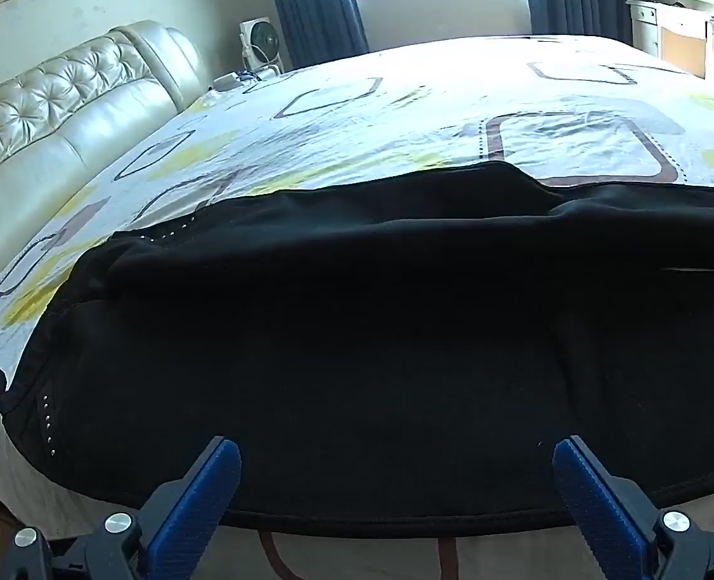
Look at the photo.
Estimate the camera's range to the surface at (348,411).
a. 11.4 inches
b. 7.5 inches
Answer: b.
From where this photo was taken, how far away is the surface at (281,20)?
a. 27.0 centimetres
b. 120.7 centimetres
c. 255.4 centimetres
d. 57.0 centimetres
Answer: c.
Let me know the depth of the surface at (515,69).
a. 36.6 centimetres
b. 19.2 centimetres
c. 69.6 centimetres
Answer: c.
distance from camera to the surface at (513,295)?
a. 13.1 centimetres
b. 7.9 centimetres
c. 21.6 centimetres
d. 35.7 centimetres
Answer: c.
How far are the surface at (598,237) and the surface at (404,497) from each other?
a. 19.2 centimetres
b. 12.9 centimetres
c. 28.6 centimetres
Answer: a.
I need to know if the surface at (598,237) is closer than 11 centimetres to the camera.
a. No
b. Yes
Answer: a.
